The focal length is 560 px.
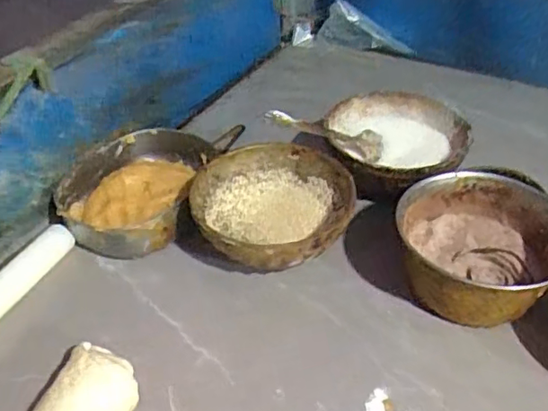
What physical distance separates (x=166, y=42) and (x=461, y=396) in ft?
1.635

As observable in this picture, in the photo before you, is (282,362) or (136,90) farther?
(136,90)

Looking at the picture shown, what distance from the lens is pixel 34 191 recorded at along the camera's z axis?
56.2cm

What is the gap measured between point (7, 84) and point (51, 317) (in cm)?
20.4

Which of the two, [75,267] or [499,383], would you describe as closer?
[499,383]

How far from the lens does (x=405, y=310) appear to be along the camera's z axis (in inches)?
19.51

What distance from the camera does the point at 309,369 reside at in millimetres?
453

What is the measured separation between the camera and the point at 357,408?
16.73 inches

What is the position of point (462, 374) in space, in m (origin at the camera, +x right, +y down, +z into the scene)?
(0.151, 0.136, 0.449)

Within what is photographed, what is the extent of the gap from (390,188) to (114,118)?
1.059 feet

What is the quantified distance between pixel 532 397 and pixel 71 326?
387 mm

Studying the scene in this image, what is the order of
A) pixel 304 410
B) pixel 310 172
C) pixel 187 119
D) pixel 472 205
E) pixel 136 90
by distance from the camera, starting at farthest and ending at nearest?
pixel 187 119
pixel 136 90
pixel 310 172
pixel 472 205
pixel 304 410

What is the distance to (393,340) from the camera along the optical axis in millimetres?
470

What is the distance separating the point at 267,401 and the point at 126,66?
0.402 metres

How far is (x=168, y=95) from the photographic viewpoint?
703 millimetres

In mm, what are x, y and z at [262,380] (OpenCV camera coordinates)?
(-9, 141, 451)

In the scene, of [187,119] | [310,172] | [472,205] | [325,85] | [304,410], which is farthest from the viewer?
[325,85]

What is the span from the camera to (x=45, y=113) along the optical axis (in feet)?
1.802

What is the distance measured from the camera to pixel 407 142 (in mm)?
614

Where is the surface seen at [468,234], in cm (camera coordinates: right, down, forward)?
(18.2, 2.7, 52.3)

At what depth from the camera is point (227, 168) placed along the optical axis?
1.912 ft

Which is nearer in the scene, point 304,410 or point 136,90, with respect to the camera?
point 304,410

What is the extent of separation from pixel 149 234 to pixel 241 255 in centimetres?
10.0
